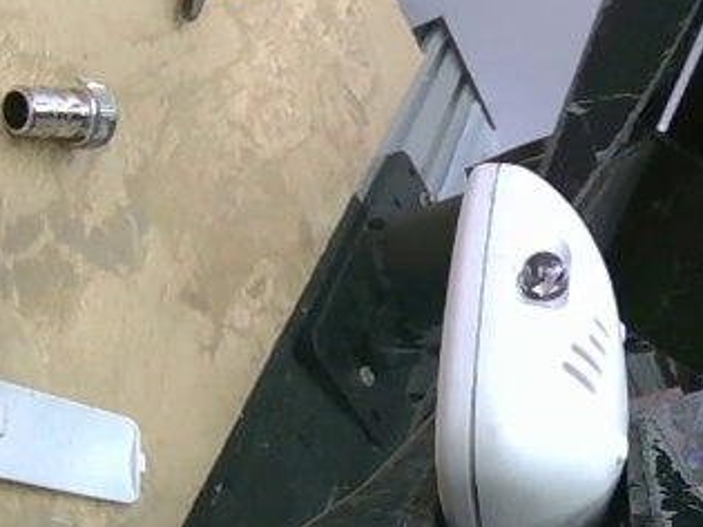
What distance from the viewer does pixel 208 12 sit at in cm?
46.5

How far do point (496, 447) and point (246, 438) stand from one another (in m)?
0.303

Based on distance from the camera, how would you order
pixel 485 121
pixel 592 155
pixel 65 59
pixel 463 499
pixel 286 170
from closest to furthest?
pixel 463 499 → pixel 592 155 → pixel 65 59 → pixel 286 170 → pixel 485 121

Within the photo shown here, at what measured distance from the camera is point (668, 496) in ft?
0.359

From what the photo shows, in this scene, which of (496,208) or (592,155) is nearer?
(496,208)

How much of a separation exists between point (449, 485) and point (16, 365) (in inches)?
9.25

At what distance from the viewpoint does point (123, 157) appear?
15.04 inches

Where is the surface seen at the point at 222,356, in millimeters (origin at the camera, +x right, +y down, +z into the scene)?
(-47, 36, 394)

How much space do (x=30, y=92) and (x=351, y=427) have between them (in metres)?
0.202

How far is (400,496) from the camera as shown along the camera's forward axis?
111 mm

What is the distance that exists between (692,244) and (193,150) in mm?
256

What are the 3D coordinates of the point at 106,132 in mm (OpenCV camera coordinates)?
(-78, -43, 350)

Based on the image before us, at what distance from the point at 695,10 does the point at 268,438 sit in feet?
0.872

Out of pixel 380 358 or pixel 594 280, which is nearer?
pixel 594 280

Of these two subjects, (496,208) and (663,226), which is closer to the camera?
(496,208)

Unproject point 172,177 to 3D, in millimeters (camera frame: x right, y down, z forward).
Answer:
(-66, -33, 403)

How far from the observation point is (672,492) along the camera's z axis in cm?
11.2

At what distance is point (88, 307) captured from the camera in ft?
1.118

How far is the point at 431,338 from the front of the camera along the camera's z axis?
20.42 inches

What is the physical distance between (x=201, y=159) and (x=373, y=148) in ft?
0.575

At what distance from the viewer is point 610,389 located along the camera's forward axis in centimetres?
10.1

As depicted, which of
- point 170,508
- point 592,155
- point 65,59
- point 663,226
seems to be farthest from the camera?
point 65,59

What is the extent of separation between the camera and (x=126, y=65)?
40.0cm
